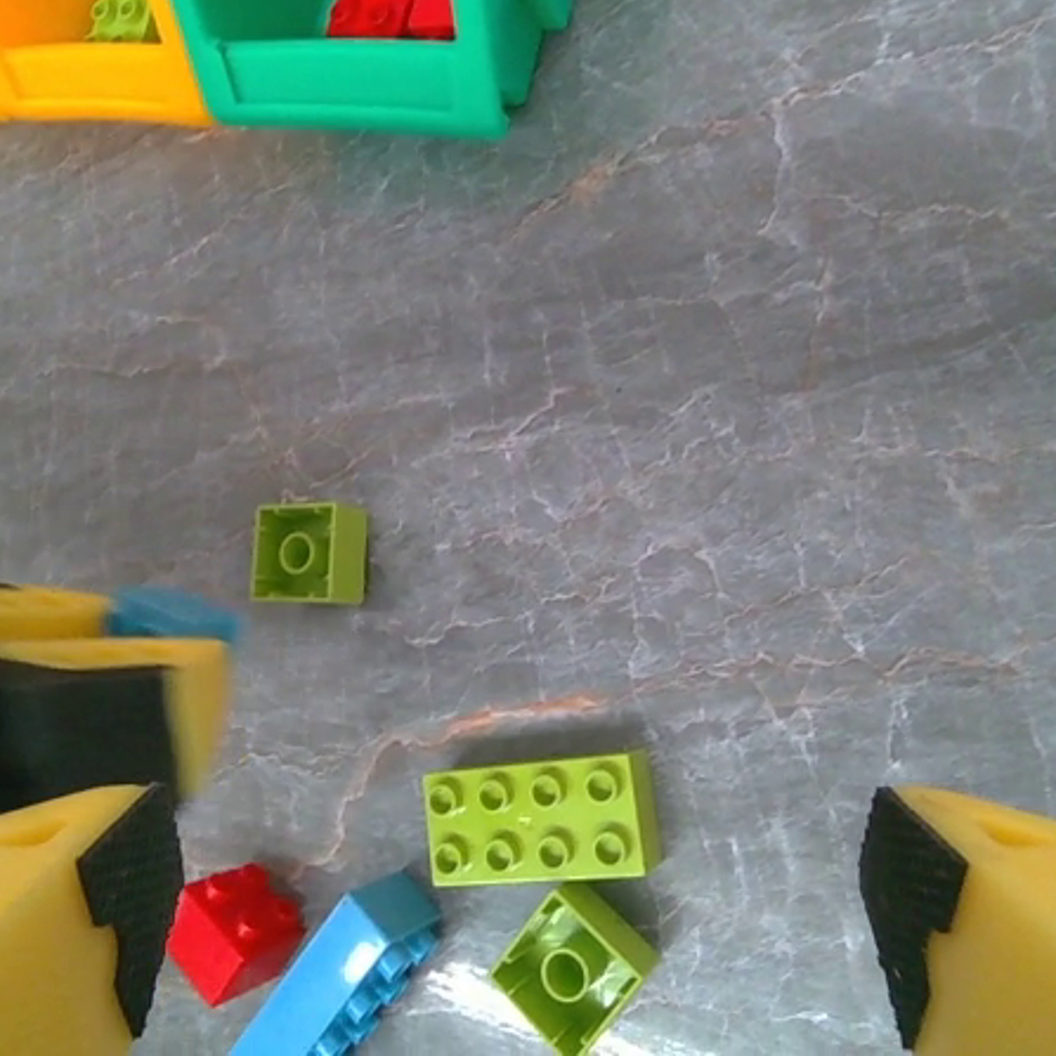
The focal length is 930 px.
* **length estimate for the lime green lego at (x=544, y=820) (metres):** 0.066
* **the lime green lego at (x=544, y=820) breadth (metres):** 0.030
* **the lime green lego at (x=544, y=820) to the blue brick at (x=355, y=967) straight line (metres):** 0.067
* **the blue brick at (x=355, y=967) depth estimate (metres):** 0.256
